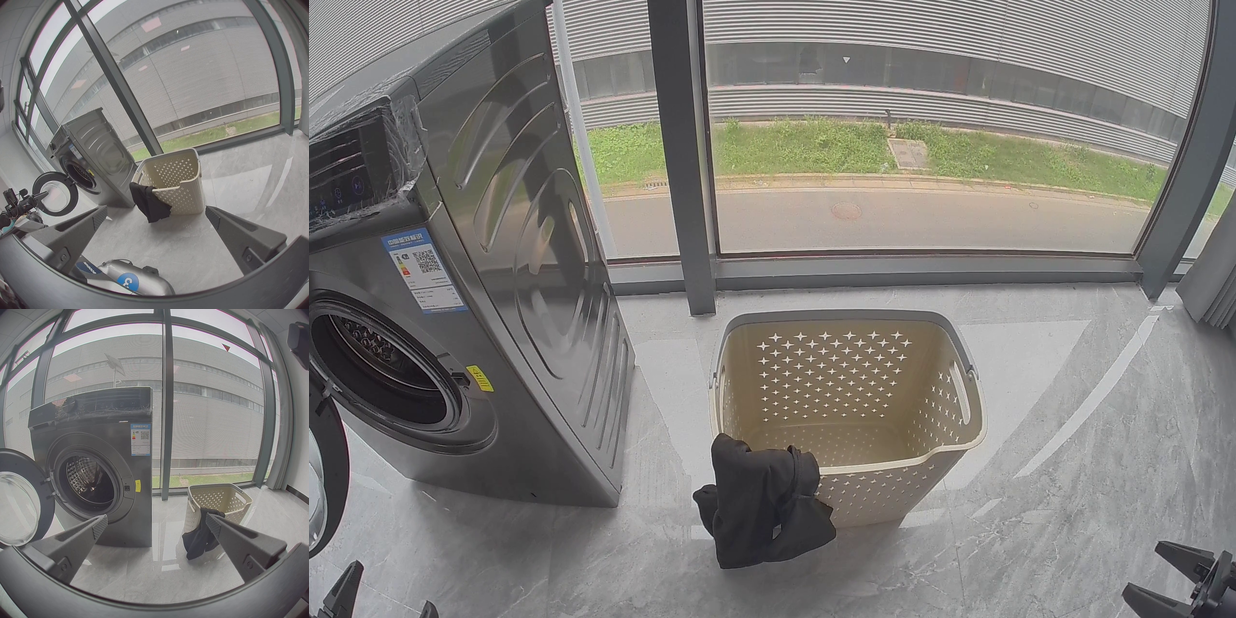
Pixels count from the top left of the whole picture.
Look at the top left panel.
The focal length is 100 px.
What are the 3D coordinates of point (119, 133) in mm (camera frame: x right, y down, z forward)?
(-415, -252, 1181)

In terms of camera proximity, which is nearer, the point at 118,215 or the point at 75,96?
the point at 118,215

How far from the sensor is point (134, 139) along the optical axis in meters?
1.18

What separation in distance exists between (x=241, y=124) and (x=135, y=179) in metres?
1.08

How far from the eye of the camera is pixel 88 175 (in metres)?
0.71

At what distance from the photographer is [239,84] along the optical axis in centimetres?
63.2

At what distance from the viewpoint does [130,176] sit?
0.92m

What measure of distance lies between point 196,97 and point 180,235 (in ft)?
3.41

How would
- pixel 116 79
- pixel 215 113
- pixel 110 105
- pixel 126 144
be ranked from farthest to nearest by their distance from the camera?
pixel 126 144, pixel 110 105, pixel 215 113, pixel 116 79

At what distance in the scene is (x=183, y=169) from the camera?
2.281ft

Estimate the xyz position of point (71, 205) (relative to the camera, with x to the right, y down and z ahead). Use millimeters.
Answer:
(-820, 508, 798)

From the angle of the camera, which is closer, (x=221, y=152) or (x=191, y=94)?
(x=191, y=94)

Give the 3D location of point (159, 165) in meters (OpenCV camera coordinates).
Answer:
(0.036, 0.079, 0.734)

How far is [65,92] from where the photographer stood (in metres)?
1.00

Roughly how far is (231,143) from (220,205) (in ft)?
2.12

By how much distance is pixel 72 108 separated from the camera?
111.9 centimetres

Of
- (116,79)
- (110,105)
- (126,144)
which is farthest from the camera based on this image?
(126,144)

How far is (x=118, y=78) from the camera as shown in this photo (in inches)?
29.62

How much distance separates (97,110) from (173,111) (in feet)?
2.19

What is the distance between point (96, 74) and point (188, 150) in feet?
3.78

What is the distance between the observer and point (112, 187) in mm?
714

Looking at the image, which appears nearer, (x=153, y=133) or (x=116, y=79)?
(x=116, y=79)

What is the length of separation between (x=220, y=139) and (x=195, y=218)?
0.81m
